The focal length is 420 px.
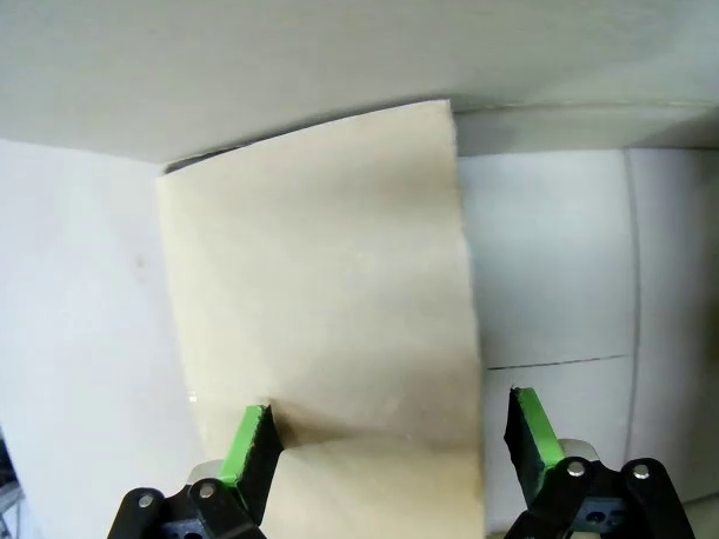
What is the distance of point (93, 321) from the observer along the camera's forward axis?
0.305 metres

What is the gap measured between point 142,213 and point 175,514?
0.822 ft

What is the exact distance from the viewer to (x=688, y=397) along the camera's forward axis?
207 millimetres

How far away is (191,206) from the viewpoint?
6.18 inches

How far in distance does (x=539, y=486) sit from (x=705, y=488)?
0.826ft

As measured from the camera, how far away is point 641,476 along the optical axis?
3.06 inches

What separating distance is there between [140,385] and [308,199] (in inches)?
9.91

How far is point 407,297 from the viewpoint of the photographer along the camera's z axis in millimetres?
133

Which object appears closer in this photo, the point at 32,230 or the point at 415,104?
the point at 415,104

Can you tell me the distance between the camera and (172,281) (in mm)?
163

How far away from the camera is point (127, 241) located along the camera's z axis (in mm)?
288

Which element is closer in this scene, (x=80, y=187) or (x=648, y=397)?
(x=648, y=397)

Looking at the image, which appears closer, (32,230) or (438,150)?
(438,150)

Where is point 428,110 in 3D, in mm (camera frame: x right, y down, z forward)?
(22, -50, 127)

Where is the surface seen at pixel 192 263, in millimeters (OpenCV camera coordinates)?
(-66, -3, 159)

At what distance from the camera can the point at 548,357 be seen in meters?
0.228

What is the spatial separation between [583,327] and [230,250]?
0.640ft

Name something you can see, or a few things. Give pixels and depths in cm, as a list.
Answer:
- tan cardboard panel [333, 295]: 14.0 cm
